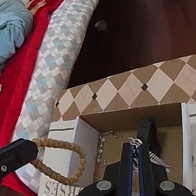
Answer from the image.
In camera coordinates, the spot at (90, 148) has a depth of 13.2 in.
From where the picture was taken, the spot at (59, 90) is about 22.8 in away.
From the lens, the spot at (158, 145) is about 11.0 in away.
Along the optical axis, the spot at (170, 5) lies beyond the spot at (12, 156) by 42.5 in.
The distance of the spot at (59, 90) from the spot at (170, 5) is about 45.0 in.
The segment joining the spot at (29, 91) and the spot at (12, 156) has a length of 18.1 in.
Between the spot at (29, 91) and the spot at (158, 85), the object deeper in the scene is the spot at (29, 91).
